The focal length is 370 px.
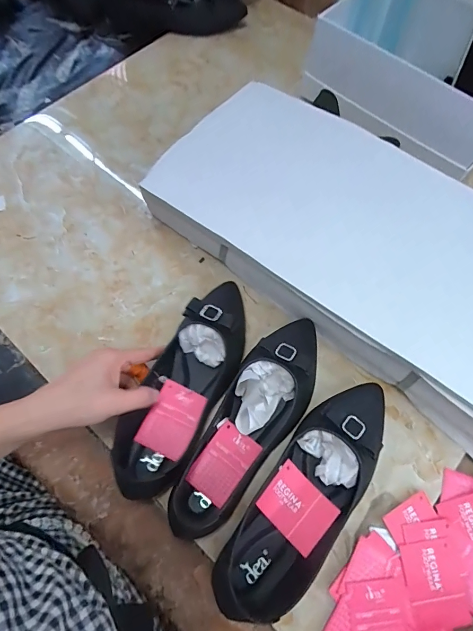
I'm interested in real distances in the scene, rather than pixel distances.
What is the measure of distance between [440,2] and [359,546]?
0.756 m

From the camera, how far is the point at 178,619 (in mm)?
356

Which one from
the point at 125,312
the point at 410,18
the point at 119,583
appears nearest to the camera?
the point at 119,583

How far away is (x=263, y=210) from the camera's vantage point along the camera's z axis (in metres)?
0.566

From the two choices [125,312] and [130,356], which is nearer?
[130,356]

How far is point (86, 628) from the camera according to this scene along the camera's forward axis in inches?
9.69

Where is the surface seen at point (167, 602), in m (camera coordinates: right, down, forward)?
(-0.067, 0.278, 0.361)

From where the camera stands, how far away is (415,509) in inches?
15.10

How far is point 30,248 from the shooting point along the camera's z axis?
519 mm

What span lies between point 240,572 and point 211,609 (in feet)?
0.153

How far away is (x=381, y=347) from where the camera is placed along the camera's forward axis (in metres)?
0.399

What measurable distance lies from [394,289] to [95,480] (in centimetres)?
47.4

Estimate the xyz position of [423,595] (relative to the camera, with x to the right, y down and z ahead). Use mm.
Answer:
(181, 271, 361)

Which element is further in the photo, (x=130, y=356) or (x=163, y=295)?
(x=163, y=295)

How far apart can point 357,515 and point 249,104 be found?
52.5 cm

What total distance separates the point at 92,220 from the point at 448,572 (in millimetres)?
599

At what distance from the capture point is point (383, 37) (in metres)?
0.621

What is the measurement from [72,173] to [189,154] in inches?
7.93

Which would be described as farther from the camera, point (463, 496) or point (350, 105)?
point (350, 105)

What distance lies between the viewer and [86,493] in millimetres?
401

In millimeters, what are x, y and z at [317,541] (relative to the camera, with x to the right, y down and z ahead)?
(79, 222, 365)

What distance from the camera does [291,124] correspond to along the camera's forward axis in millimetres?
514

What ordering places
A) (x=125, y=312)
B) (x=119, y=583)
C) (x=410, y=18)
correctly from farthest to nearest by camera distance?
(x=410, y=18)
(x=125, y=312)
(x=119, y=583)
